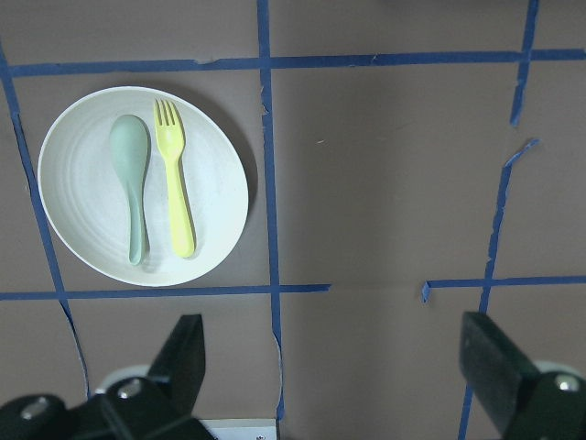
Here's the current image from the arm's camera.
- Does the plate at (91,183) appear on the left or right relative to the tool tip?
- I'd say left.
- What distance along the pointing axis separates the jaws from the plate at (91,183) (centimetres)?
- 27.3 centimetres or so.
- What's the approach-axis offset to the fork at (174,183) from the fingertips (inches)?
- 10.5 inches more.
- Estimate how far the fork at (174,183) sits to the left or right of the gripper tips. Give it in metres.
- About 0.141 metres to the left, I think.
